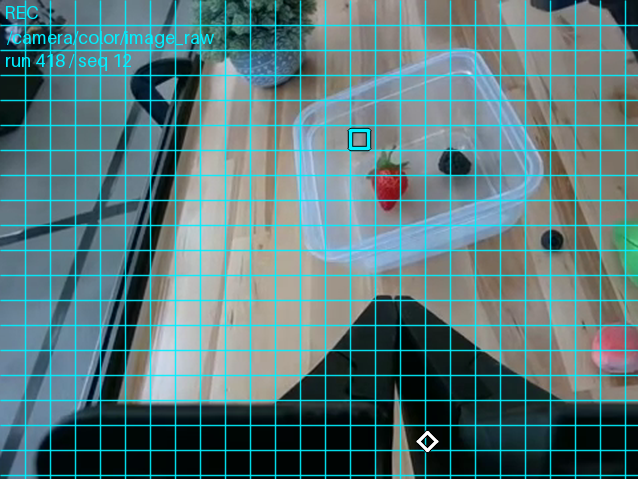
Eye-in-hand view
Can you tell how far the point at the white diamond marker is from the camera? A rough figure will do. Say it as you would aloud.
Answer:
Seventy-two millimetres
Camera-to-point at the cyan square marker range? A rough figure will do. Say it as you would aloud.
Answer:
Four hundred thirteen millimetres
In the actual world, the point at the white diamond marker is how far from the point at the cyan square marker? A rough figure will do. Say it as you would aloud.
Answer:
Three hundred sixty-five millimetres
